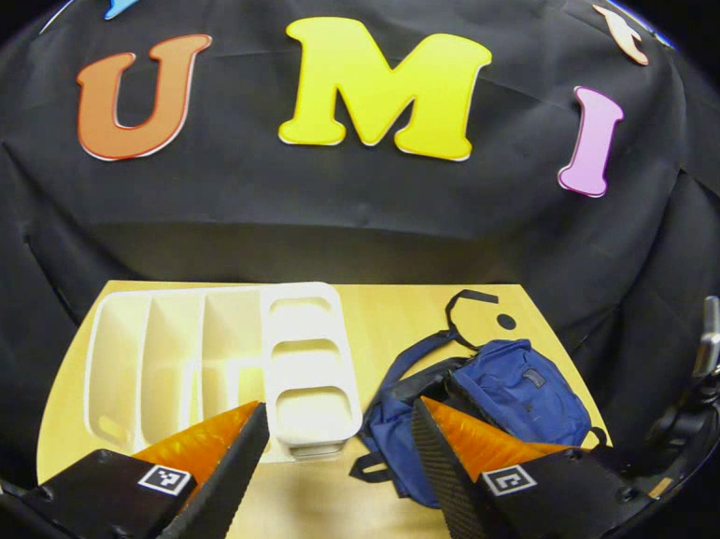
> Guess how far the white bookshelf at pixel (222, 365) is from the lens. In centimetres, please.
Approx. 42 cm.
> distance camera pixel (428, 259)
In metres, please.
Approx. 0.64 m.
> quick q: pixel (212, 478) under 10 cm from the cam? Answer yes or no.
Yes.
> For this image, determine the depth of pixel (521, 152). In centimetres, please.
Approx. 47 cm.
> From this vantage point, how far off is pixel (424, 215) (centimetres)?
Approx. 57 cm.
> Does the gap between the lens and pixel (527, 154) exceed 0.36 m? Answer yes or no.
Yes.
